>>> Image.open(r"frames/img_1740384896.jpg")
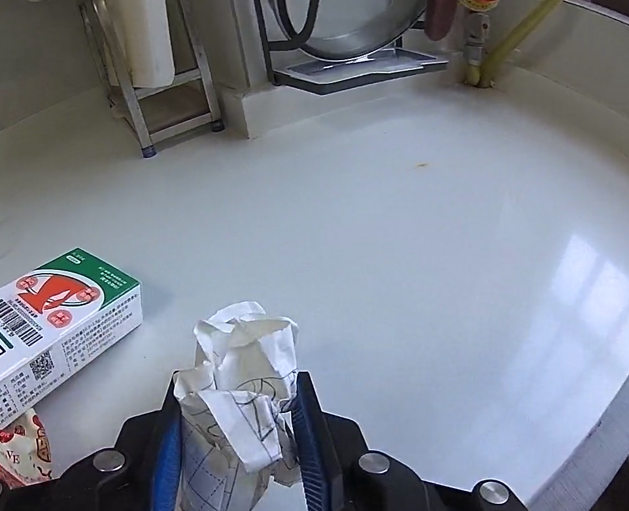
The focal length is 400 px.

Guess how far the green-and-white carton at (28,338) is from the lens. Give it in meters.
0.131 meters

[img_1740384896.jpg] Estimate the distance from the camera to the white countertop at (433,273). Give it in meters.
0.209 meters

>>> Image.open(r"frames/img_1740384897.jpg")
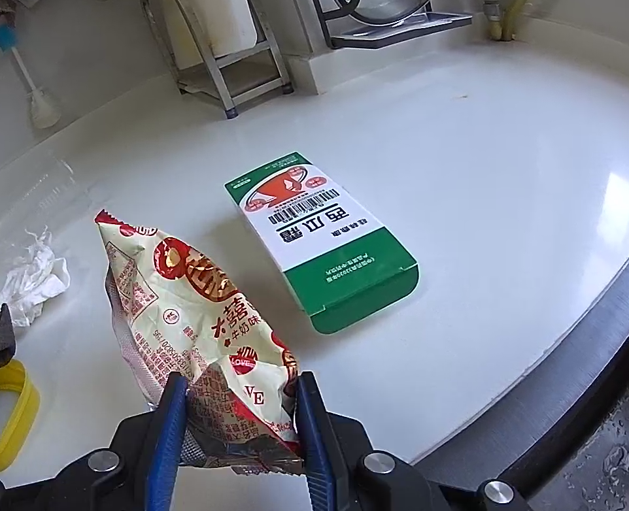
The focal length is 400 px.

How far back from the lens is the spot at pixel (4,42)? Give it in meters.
0.376 meters

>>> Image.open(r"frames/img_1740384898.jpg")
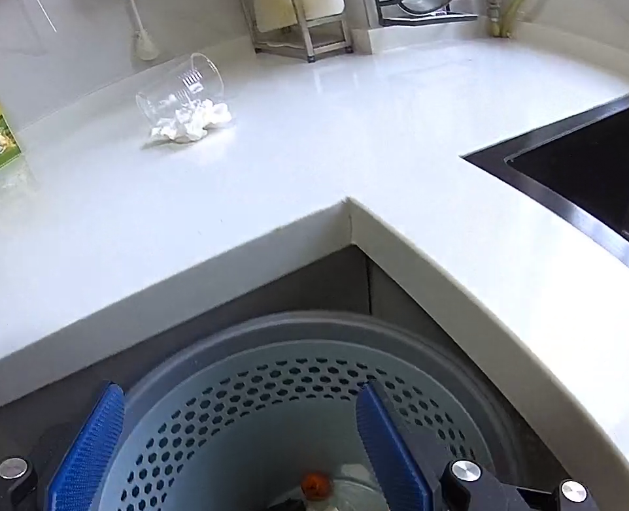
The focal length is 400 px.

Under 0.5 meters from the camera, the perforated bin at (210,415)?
yes

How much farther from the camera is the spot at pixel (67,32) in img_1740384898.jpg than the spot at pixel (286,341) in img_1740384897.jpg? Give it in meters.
0.363 meters

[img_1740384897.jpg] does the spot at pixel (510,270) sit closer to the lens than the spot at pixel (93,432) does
no

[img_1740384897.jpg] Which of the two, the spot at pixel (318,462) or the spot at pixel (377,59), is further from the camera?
the spot at pixel (377,59)

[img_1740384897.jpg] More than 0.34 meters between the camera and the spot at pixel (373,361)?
no

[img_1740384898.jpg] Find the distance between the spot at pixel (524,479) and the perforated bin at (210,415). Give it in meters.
0.229 meters

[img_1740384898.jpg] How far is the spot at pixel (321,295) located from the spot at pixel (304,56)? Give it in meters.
0.445 meters

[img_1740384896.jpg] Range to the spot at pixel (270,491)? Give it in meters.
0.128 meters

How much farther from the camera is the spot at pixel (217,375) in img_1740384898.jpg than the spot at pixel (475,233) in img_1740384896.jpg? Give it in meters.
0.040 meters

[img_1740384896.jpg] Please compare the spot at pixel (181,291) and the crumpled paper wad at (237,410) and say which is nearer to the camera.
the crumpled paper wad at (237,410)

